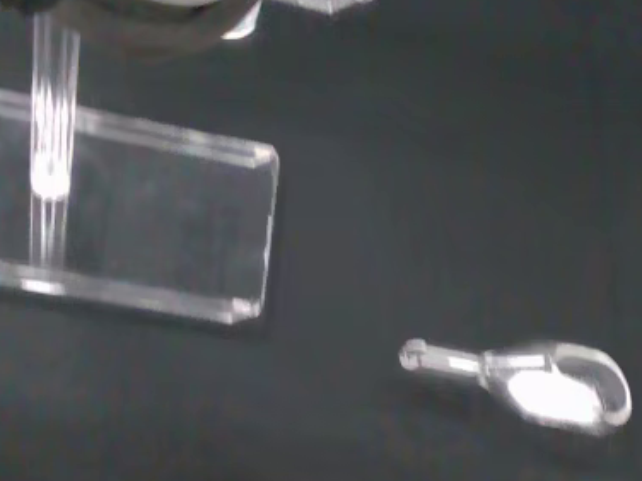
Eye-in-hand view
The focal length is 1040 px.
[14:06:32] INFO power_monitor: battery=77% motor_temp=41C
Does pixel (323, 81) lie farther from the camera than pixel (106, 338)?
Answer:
yes
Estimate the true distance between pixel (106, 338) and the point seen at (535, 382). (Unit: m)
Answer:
0.187 m
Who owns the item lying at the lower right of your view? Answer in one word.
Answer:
Unknown
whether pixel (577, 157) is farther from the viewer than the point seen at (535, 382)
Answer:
yes
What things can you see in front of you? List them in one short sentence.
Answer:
I can see a clear rectangular tray-like object, a clear tube or rod, and a clear object with a narrow neck and a rounded end, on a dark surface.
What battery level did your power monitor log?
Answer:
The logged battery level is 77%.
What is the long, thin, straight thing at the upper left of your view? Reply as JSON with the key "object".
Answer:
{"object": "clear tube or rod"}
